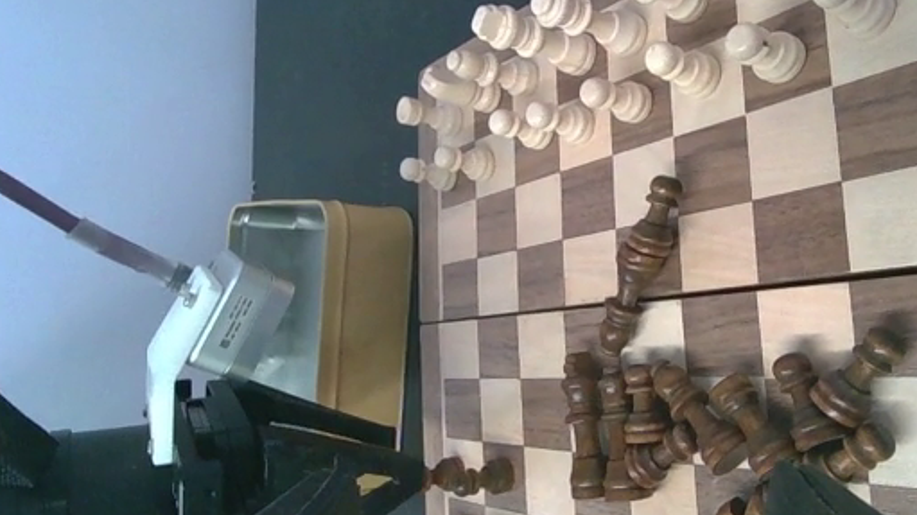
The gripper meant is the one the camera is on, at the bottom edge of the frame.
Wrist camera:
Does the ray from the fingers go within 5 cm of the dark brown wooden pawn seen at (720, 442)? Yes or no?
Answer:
No.
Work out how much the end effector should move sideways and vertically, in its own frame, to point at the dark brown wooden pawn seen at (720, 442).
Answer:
Right 5.1 cm and down 7.5 cm.
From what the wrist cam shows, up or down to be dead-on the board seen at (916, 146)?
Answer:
Up.
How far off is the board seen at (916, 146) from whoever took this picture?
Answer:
19.3 cm.
